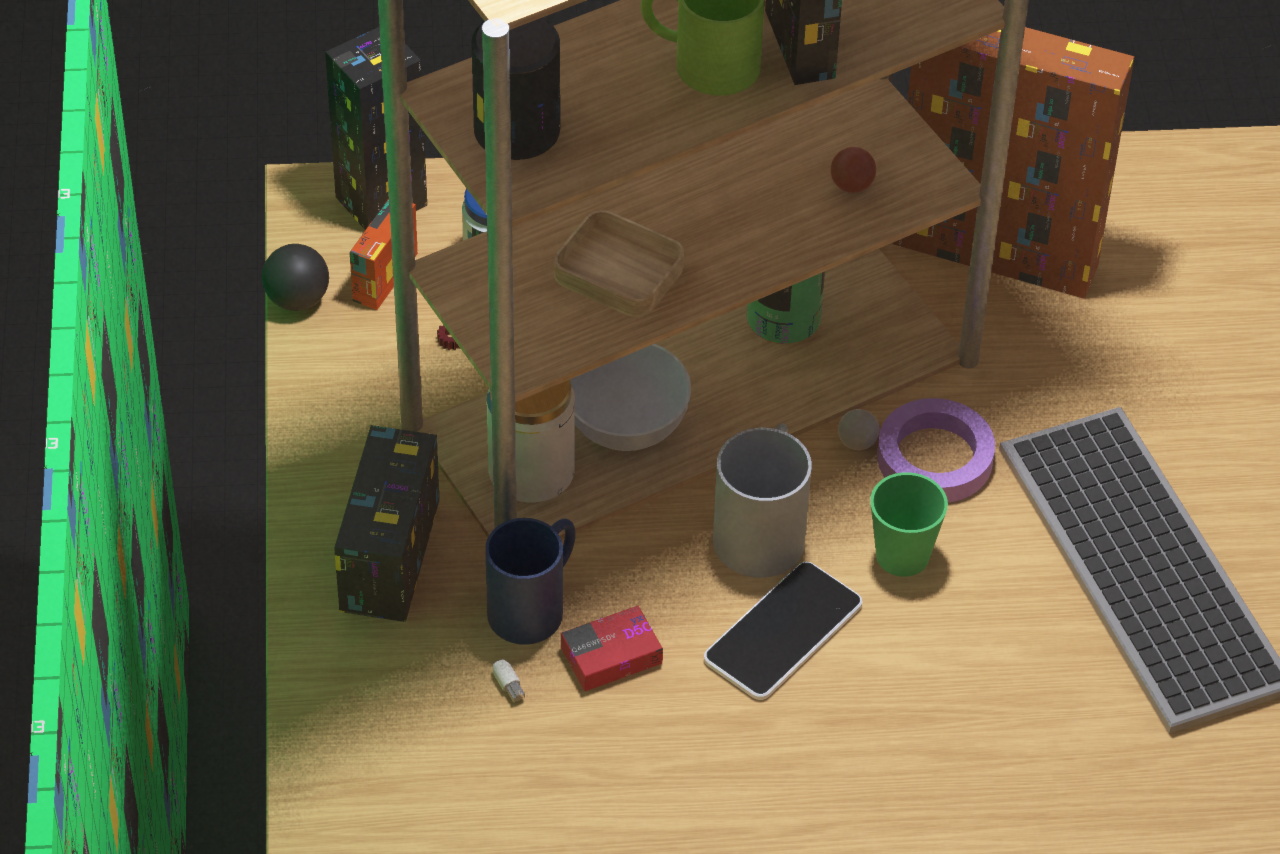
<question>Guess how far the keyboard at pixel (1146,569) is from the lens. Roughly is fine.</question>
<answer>325 centimeters</answer>
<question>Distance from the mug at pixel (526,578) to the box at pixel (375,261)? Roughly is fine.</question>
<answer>44 centimeters</answer>
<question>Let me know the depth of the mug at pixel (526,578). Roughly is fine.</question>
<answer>313 centimeters</answer>
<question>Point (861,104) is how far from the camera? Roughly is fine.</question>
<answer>333 centimeters</answer>
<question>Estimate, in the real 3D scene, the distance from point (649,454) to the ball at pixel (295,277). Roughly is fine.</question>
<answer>39 centimeters</answer>
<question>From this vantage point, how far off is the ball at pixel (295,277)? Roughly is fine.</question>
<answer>342 centimeters</answer>
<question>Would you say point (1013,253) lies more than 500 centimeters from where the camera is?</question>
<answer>No</answer>
